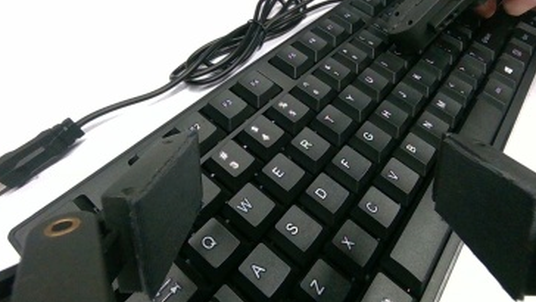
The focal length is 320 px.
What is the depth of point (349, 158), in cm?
14.0
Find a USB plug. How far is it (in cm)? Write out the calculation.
Location: (24, 162)
Opposite edges: (18, 148), (34, 174)
Size in pixels = √((34 - 18)² + (174 - 148)²) = 31 px
Real size ≈ 1.3 cm
Depth = focal length × real size / size in pixels = 320 × 1.3 / 31 = 13.4 cm
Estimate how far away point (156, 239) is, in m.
0.07
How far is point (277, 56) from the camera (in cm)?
17.2
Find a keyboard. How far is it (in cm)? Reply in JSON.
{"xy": [321, 232], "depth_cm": 11.9}
